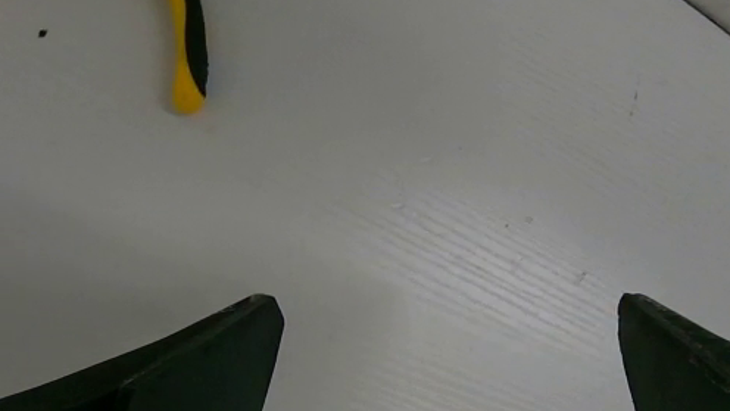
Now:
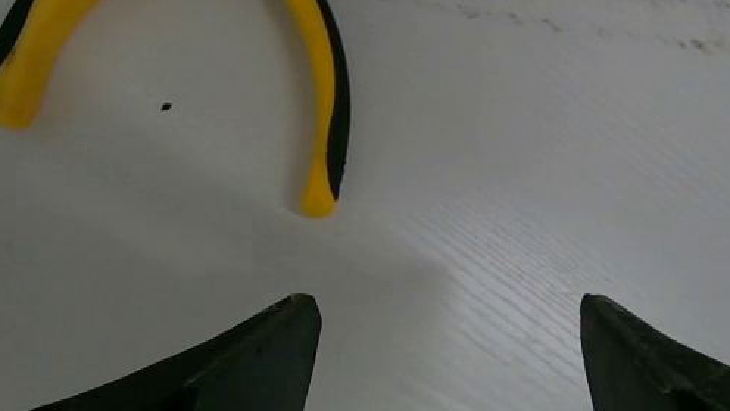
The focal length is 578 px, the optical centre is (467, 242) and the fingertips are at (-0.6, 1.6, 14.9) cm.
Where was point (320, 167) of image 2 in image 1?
[182, 66]
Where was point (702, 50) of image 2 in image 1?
out of view
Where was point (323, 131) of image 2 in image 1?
[180, 35]
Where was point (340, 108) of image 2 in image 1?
[193, 15]
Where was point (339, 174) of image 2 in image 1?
[203, 74]
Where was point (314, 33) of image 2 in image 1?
out of view
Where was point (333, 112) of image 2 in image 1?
[186, 18]
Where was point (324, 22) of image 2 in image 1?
out of view
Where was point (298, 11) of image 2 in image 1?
out of view
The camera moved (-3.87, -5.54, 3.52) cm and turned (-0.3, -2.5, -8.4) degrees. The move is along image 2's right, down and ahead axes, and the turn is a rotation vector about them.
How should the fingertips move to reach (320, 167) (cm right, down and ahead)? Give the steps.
Match in image 1: (182, 66)
Lens distortion: small
With the camera's turn undone = (182, 66) rotated by (0.3, 2.5, 8.4) degrees = (240, 29)
Shift in y = 29 - 167 = -138 px
Pixels from centre = 29 - 242 = -213 px
Depth = (focal length * move down - pixels from centre * move ahead) / shift = (578 * (-5.54) - (-213) * 3.52) / (-138) = (-3202.12 - (-749.76)) / (-138) = -2452.36 / (-138) = 17.8 cm
Right of the camera = (x - centre x) * depth / focal length = (320 - 467) * 17.8 / 578 = -4.5 cm
Down from the camera = (y - centre y) * depth / focal length = (167 - 242) * 17.8 / 578 = -2.3 cm
From the fingertips = (right, down, depth) - fingertips = (-4.5, -2.3, 17.8) - (-0.6, 1.6, 14.9) = (-3.9, -3.9, 2.9) cm
Between the fingers? no
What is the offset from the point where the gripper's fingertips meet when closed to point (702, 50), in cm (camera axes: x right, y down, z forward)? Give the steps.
Match in image 1: out of view, so can't triangulate
Depth ~ 22.7 cm
Right of the camera = (x - centre x) * depth / focal length = (702 - 467) * 22.7 / 578 = 9.2 cm
Down from the camera = (y - centre y) * depth / focal length = (50 - 242) * 22.7 / 578 = -7.5 cm
From the fingertips = (right, down, depth) - fingertips = (9.2, -7.5, 22.7) - (-0.6, 1.6, 14.9) = (9.8, -9.1, 7.8) cm
Between the fingers? no
